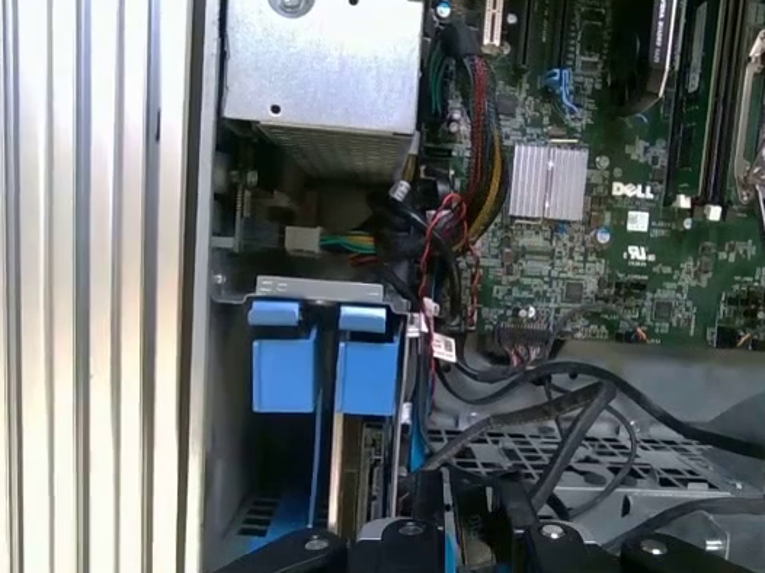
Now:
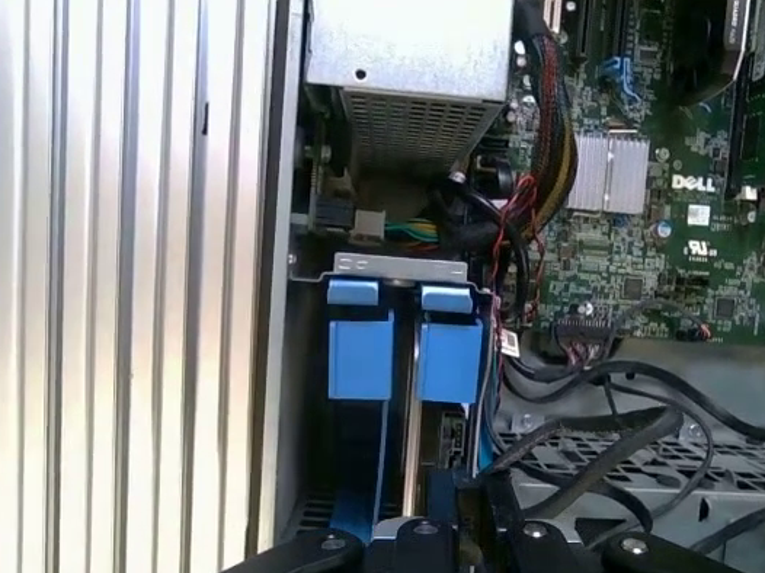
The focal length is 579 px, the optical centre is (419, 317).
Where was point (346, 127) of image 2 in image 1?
[275, 149]
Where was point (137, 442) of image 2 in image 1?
[96, 441]
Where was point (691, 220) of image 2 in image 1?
[630, 226]
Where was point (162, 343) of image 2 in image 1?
[118, 346]
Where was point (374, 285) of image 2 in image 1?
[295, 306]
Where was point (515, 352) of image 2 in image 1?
[452, 357]
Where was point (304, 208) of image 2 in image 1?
[231, 231]
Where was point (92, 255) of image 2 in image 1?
[48, 261]
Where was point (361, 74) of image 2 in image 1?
[276, 109]
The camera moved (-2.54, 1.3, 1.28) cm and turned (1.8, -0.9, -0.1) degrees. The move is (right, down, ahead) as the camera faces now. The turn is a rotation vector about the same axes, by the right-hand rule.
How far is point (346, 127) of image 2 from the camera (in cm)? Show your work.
Match in image 1: (275, 149)
Lens distortion: small
Corrected for the turn = (275, 149) rotated by (-1.8, 0.9, 0.1) degrees = (286, 169)
Parallax in x = 286 - 346 = -60 px
Pixels from centre = 286 - 419 = -133 px
Depth = (focal length * move right - pixels from centre * move ahead) / parallax = (579 * (-2.54) - (-133) * 1.28) / (-60) = (-1470.66 - (-170.24)) / (-60) = -1300.42 / (-60) = 21.7 cm
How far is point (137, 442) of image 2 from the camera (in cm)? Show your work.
Match in image 1: (96, 441)
Lens distortion: small
Corrected for the turn = (96, 441) rotated by (-1.8, 0.9, 0.1) degrees = (105, 458)
Parallax in x = 105 - 137 = -32 px
Pixels from centre = 105 - 419 = -314 px
Depth = (focal length * move right - pixels from centre * move ahead) / parallax = (579 * (-2.54) - (-314) * 1.28) / (-32) = (-1470.66 - (-401.92)) / (-32) = -1068.74 / (-32) = 33.4 cm
